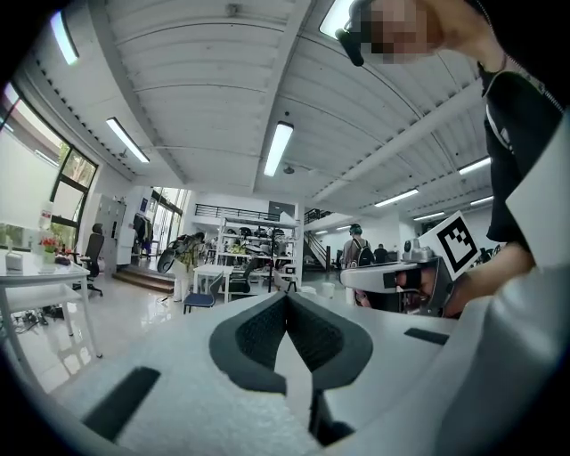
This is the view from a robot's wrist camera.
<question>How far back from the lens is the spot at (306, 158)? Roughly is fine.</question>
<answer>2.4 m</answer>
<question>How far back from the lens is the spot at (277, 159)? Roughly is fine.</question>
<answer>1.9 m</answer>
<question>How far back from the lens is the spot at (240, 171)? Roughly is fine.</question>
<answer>2.9 m</answer>
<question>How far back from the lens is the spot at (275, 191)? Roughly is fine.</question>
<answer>3.9 m</answer>
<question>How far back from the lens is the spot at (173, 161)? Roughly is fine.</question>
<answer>2.3 m</answer>
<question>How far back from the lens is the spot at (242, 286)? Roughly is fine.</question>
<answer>2.4 m</answer>
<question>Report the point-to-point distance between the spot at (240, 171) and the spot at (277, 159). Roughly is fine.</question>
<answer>1.4 m</answer>
